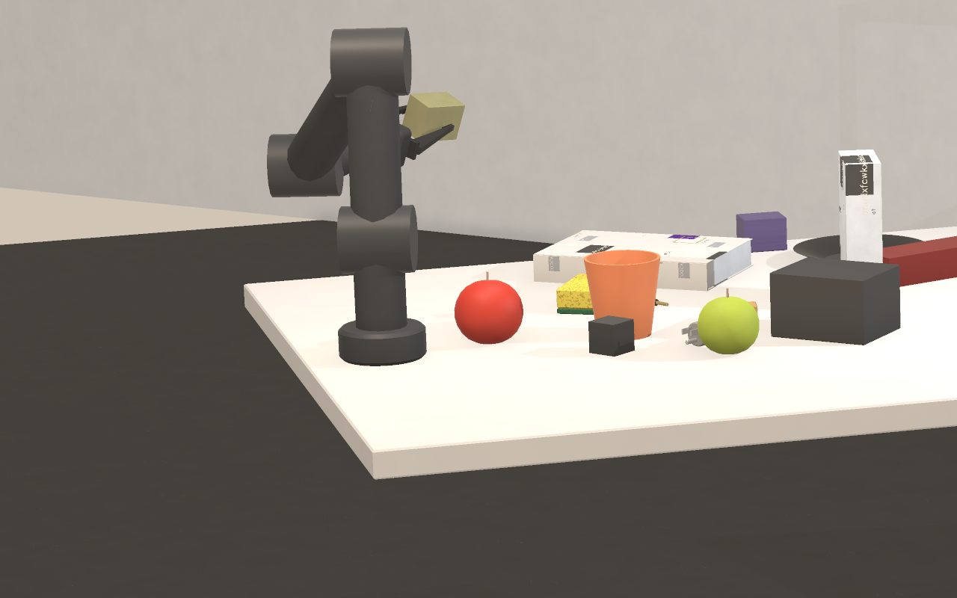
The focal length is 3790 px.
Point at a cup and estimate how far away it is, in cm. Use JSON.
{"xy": [624, 286], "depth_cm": 414.4}
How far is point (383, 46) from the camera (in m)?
4.045
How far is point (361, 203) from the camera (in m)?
4.078
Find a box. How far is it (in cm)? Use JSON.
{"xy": [835, 300], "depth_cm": 410.5}
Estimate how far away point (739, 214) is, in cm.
463.7
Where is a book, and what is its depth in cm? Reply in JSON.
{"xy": [676, 252], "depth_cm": 446.7}
